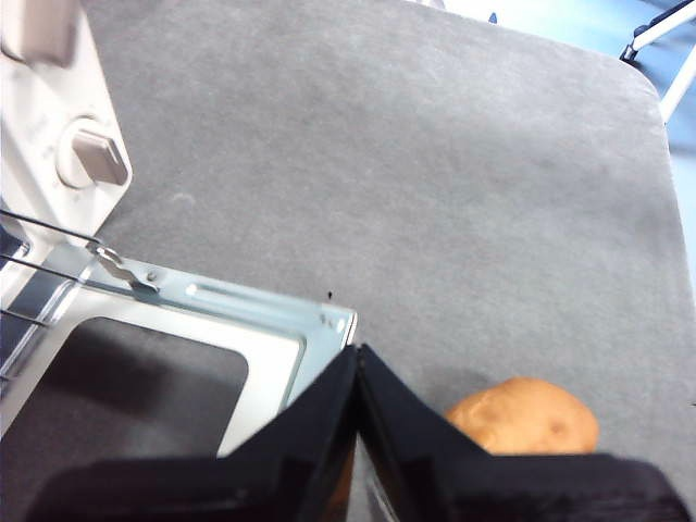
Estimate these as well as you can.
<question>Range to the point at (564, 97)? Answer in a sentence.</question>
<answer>I'd estimate 18.5 inches.</answer>
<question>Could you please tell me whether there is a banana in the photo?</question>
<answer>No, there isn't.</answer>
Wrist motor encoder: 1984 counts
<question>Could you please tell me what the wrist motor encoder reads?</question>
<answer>The wrist motor encoder reads 1984 counts.</answer>
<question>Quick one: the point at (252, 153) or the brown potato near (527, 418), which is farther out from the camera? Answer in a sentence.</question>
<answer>The point at (252, 153), it's more distant.</answer>
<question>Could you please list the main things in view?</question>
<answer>Open toaster oven, wire rack, orange-brown rounded object, dark gripper, grey surface</answer>
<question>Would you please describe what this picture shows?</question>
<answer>A dark gripper reaches over a grey surface, with an open toaster oven on the left and a rounded orange-brown object on the right.</answer>
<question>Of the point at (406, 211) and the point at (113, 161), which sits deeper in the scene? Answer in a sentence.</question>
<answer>That would be the point at (406, 211).</answer>
